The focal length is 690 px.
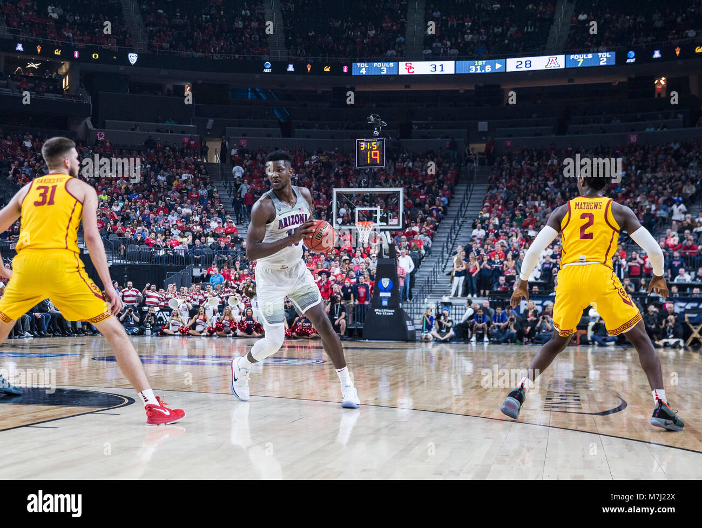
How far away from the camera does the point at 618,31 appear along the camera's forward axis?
97.5ft

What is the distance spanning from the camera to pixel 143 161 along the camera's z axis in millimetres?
28984

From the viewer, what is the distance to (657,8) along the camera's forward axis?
29.9 m

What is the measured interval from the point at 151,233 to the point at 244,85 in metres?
12.9

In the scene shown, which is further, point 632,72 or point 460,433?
point 632,72

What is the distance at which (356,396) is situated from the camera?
5.73 metres

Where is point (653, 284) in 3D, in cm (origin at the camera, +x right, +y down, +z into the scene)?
(230, 16, 520)

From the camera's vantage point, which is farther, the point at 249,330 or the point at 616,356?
the point at 249,330

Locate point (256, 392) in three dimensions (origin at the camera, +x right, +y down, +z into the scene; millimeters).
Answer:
(-926, 1253, 6695)

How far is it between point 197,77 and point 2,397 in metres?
28.1

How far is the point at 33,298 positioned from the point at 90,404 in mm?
1500

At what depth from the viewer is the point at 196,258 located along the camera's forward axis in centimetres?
2142

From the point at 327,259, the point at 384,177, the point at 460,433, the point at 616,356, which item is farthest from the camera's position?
the point at 384,177

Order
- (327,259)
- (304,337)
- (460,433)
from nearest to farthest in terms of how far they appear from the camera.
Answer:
(460,433) < (304,337) < (327,259)

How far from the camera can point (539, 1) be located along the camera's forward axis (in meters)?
32.4

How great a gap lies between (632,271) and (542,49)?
55.0 feet

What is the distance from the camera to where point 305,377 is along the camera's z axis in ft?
26.4

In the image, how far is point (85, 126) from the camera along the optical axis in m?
31.4

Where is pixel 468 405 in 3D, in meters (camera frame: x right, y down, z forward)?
(1.02, 1.23, 5.96)

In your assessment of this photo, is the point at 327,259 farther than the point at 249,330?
Yes

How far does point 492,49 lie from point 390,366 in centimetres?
2493

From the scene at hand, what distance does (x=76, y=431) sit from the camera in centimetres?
437
